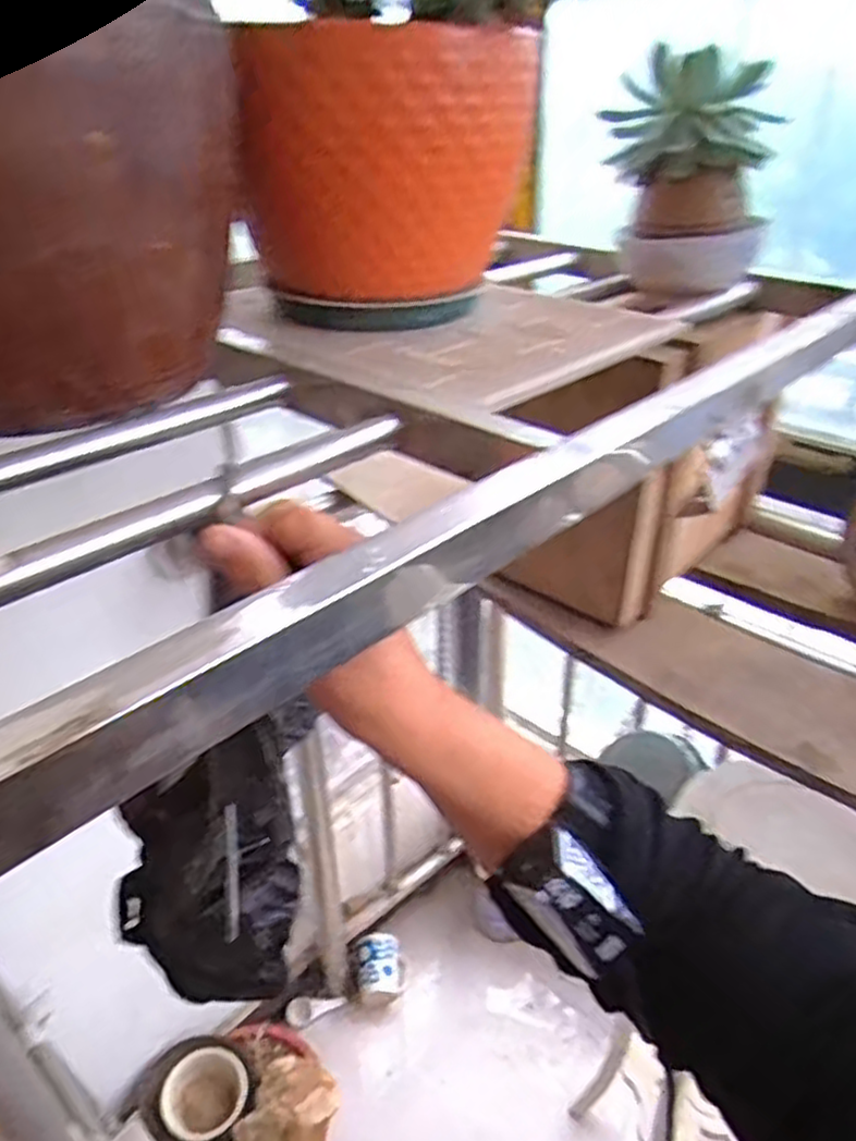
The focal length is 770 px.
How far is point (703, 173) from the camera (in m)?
0.620
